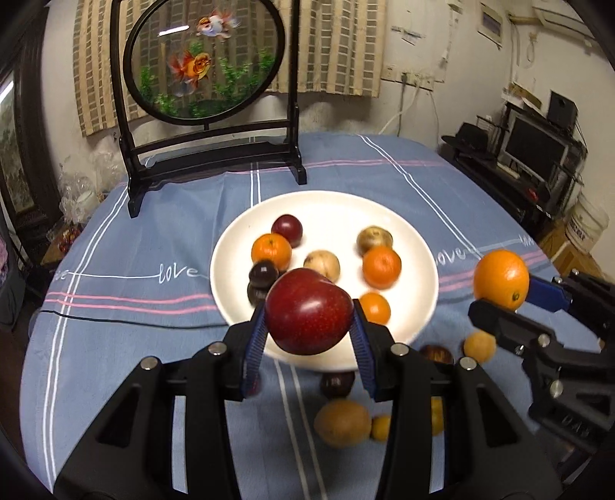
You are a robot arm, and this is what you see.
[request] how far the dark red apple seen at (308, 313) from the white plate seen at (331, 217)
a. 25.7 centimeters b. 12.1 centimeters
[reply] a
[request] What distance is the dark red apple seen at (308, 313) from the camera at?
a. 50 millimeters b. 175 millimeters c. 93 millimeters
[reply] c
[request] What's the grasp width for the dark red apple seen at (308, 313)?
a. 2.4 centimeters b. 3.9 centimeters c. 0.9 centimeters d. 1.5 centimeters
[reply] b
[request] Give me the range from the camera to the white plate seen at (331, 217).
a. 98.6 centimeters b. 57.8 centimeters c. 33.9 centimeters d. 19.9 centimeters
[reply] c
